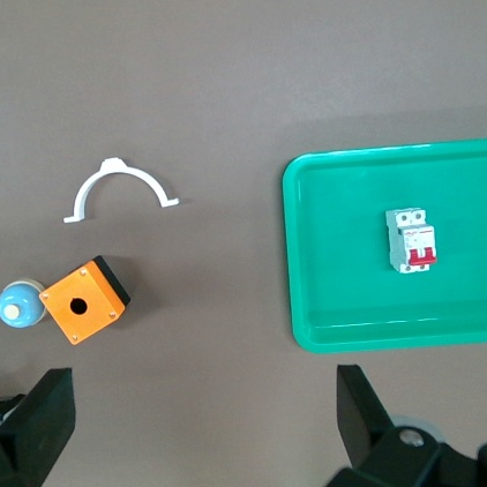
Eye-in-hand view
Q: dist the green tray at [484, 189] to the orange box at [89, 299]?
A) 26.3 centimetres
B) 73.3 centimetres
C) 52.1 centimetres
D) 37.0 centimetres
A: C)
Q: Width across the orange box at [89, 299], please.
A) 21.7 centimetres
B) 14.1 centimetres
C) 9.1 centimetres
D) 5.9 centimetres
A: C)
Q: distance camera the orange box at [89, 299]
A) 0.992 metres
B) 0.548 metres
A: B)
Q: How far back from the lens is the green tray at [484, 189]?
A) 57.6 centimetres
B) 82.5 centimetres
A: A)
